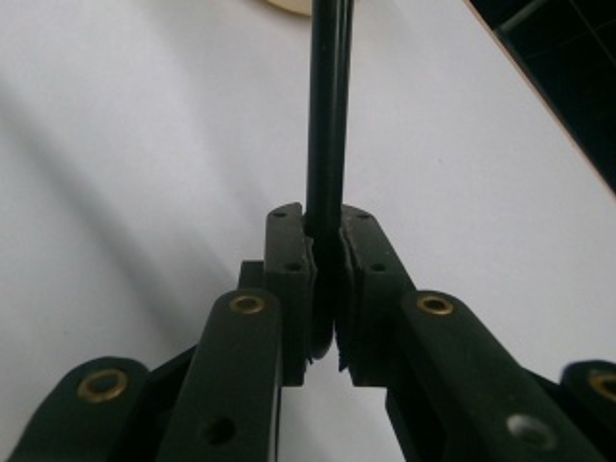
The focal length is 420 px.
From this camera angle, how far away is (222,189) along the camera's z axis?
127 millimetres

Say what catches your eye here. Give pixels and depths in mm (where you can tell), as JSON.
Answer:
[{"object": "holder", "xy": [285, 4]}, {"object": "pen", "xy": [326, 116], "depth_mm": 73}]

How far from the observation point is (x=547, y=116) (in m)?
0.340

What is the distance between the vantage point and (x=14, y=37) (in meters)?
0.107

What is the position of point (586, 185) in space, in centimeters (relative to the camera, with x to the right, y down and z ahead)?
(20.7, -3.4, 32.2)

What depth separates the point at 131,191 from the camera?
0.109 metres

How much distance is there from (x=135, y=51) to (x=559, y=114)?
1609mm

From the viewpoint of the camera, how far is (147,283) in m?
0.102

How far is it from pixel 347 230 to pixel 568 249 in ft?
0.758

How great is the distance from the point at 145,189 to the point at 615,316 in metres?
0.277

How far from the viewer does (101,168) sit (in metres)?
0.107

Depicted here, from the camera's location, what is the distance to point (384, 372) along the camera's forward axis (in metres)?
0.075

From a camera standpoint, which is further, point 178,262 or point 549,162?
point 549,162

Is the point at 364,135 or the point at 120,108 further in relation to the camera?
the point at 364,135

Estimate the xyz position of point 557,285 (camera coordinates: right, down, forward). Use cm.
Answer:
(13.3, 2.9, 23.1)

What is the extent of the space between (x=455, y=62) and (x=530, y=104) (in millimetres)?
91

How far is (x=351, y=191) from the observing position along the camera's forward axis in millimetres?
163
